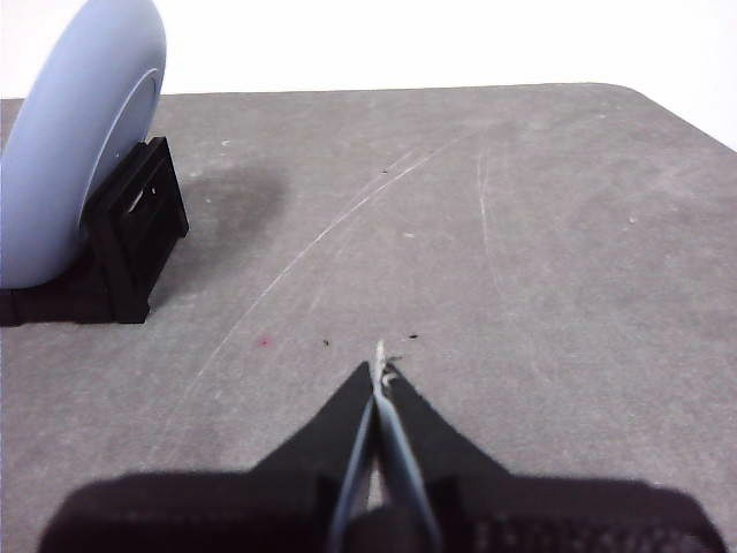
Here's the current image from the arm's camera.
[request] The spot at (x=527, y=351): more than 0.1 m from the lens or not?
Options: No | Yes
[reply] Yes
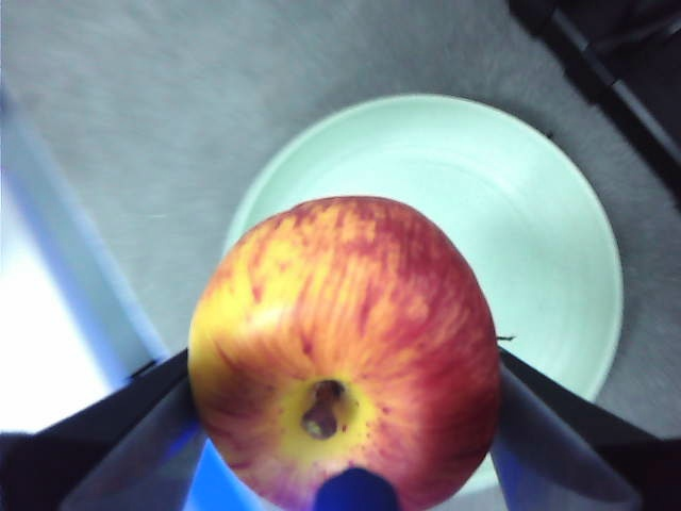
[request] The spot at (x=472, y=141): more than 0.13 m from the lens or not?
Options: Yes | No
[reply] Yes
